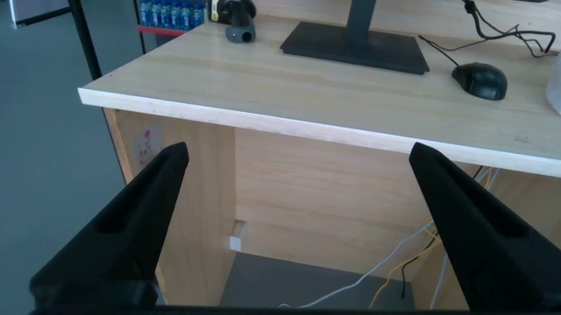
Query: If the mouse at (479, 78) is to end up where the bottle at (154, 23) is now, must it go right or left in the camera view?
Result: left
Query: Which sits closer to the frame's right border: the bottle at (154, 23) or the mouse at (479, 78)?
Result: the mouse
